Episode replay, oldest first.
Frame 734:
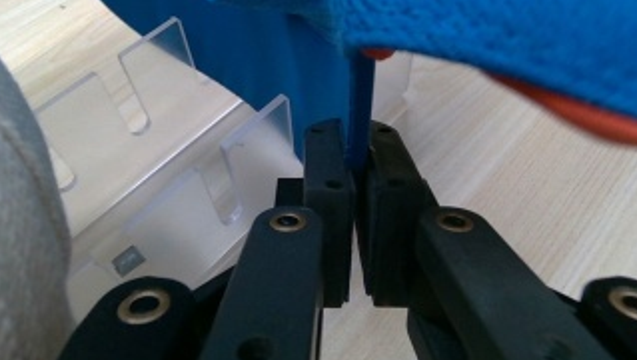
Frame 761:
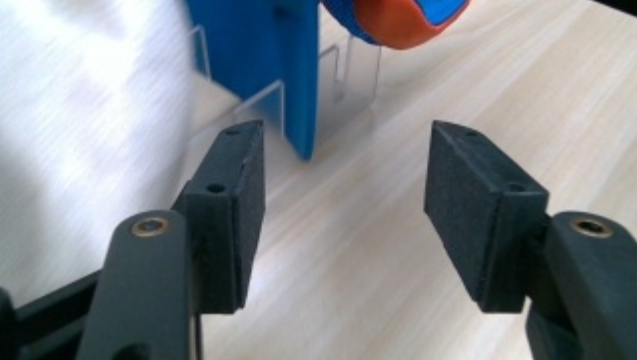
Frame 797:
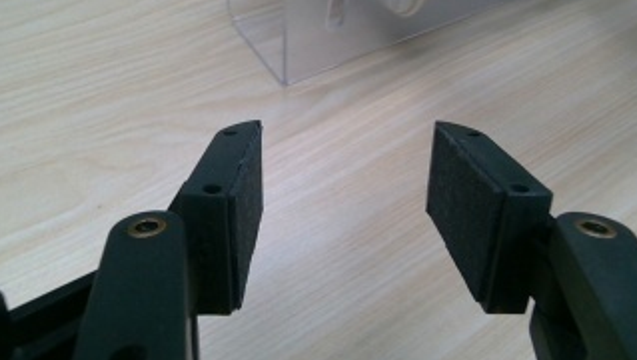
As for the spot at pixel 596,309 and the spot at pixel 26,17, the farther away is the spot at pixel 26,17.
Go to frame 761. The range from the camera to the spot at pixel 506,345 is 7.9 inches.
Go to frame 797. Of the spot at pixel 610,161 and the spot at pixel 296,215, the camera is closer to the spot at pixel 296,215.
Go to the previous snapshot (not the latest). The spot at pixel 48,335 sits 2.6 inches from the camera.
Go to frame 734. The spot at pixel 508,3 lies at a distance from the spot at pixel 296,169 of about 5.2 inches.
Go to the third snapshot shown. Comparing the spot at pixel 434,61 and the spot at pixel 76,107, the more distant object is the spot at pixel 434,61.
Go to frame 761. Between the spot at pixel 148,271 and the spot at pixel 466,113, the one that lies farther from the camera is the spot at pixel 466,113.
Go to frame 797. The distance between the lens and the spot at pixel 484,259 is 3.3 inches.
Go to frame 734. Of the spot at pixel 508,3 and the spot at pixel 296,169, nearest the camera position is the spot at pixel 508,3.
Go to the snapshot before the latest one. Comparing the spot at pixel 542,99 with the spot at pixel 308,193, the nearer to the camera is the spot at pixel 308,193.
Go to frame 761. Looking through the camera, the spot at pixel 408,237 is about 9.2 inches away.
